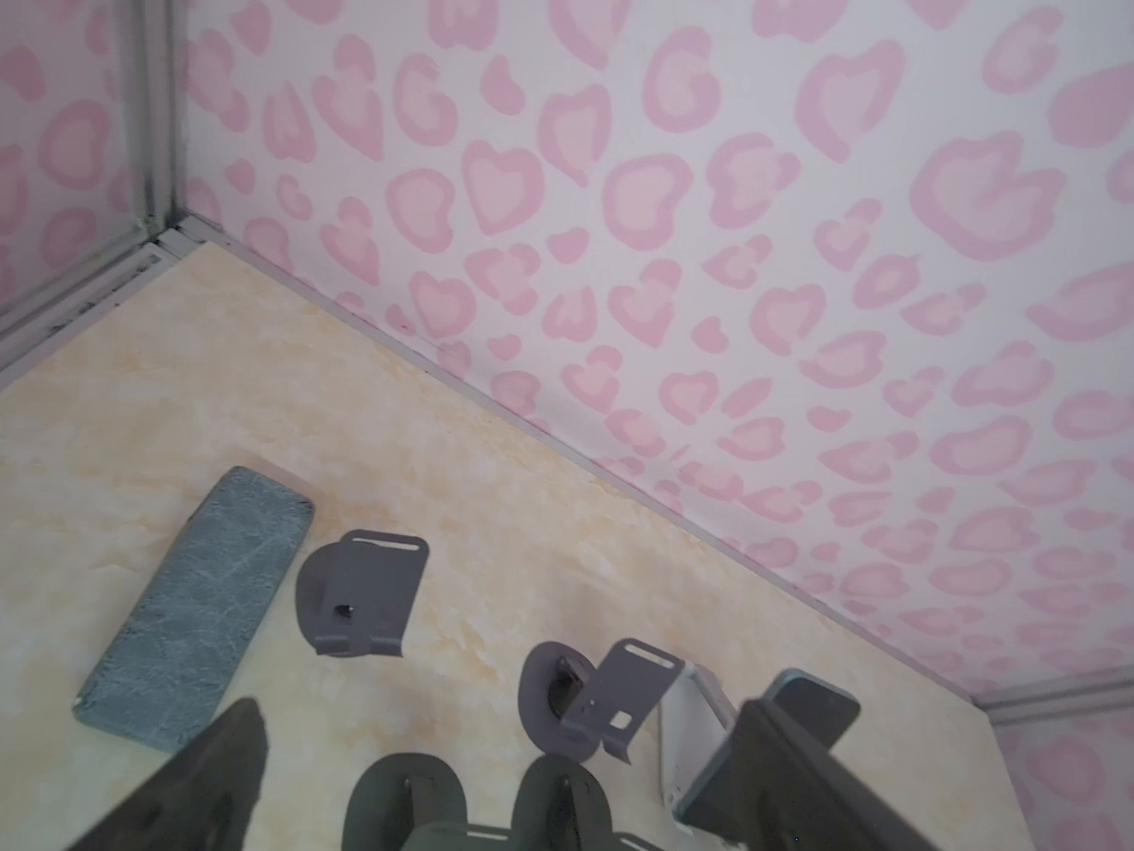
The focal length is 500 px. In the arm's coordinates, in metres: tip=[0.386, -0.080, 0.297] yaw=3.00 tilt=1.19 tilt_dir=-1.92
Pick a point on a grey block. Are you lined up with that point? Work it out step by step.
Grey block: at (198, 623)
Spot straight below the gripper: (274, 821)
Offset right in the image ~ -0.072 m
Offset up in the image ~ 0.088 m
Image right, in the arm's axes = (cos(yaw), sin(yaw)) = (cos(3.00), sin(3.00)) = (-0.990, 0.141)
Image up, in the arm's axes = (-sin(yaw), cos(yaw)) = (-0.141, -0.990)
Move = offset right * image right + offset up * image up = -0.072 * (-0.990, 0.141) + 0.088 * (-0.141, -0.990) = (0.059, -0.097) m
New position = tip + move = (0.386, -0.080) + (0.059, -0.097) = (0.445, -0.177) m
Length of the move = sqrt(0.059**2 + (-0.097)**2) = 0.114 m
Lined up (within 0.02 m)? 0.114 >= 0.02, so no
